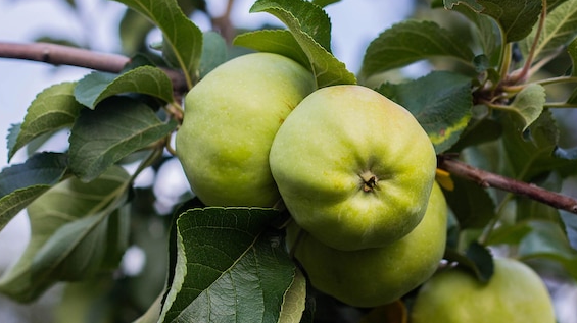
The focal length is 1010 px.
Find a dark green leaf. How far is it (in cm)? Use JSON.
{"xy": [67, 235], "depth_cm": 55.1}
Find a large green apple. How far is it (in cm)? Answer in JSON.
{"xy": [353, 167], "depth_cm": 39.8}
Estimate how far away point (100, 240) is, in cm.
57.5
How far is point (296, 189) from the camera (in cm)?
39.8
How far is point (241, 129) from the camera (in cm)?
42.0
